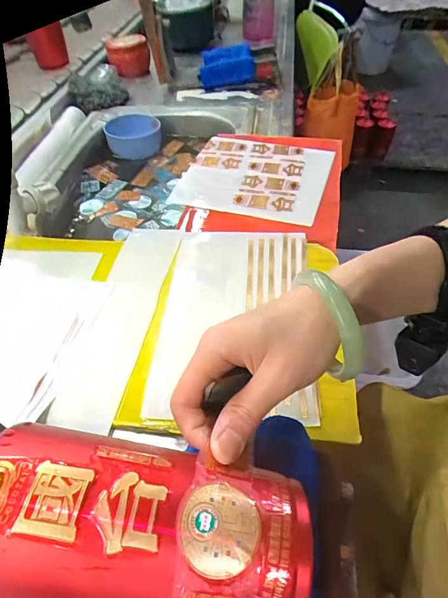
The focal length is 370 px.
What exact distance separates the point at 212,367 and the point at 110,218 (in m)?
0.464

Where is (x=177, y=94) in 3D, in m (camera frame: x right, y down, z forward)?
(-0.106, -0.469, 0.856)

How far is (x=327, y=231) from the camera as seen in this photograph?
483 millimetres

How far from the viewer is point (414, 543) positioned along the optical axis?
328mm

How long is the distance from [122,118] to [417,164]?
181.8cm

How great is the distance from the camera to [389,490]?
1.178 feet

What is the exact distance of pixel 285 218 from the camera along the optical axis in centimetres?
50.9

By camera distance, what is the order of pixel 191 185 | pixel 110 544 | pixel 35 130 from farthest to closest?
pixel 35 130 → pixel 191 185 → pixel 110 544

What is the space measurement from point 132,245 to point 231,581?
33.8cm

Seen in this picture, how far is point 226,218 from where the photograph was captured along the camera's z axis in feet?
1.697

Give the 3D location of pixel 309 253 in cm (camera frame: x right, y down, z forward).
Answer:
(10.1, -5.4, 44.3)

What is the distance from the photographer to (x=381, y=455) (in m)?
0.387

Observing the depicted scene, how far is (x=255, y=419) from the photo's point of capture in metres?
0.214

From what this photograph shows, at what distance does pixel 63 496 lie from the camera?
171 mm

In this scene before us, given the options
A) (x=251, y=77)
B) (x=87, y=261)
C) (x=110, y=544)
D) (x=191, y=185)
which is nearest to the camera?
(x=110, y=544)

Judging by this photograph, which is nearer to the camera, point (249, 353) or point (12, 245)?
point (249, 353)

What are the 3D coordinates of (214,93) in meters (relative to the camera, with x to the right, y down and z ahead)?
(-0.021, -0.468, 0.851)

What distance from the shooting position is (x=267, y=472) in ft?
0.712

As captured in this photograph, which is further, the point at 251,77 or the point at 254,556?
the point at 251,77

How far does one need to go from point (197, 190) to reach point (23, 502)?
47.0 centimetres

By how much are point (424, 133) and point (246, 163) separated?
2361mm

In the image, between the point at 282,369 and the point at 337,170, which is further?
the point at 337,170
